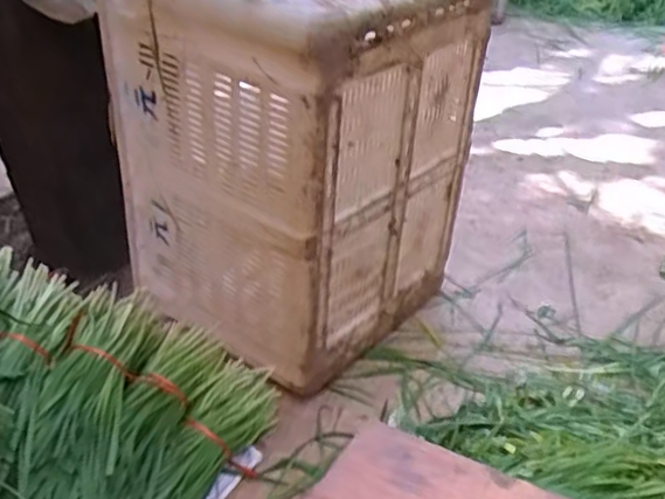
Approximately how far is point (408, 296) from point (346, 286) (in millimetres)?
194

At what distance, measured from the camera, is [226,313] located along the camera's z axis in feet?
3.521

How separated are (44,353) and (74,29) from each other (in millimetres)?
573

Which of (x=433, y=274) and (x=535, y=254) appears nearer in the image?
(x=433, y=274)

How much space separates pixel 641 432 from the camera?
84.8cm

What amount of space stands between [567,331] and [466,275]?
205 mm

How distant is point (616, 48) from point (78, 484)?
6.494 feet

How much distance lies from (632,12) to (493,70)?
0.632 meters

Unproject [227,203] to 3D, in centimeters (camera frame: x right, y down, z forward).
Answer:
(-14.2, -6.2, 95.4)

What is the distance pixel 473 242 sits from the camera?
1353 millimetres

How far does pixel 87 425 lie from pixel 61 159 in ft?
1.881

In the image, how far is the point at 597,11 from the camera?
7.571 feet

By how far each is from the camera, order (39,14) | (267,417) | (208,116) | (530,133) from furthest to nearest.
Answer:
(530,133) → (39,14) → (267,417) → (208,116)

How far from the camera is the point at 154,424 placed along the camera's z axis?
895mm

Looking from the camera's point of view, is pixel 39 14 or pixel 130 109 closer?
pixel 130 109

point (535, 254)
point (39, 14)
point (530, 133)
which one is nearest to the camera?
point (39, 14)

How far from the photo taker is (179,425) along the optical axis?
3.042 feet

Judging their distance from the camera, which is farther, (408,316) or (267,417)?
(408,316)

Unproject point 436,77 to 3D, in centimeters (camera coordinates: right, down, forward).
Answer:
(13.8, -22.7, 92.1)

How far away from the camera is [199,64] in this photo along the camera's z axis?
86.2cm

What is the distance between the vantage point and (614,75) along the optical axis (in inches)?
76.51

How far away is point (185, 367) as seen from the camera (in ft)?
3.252

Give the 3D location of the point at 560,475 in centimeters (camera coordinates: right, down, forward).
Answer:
(20.5, 20.2, 64.0)
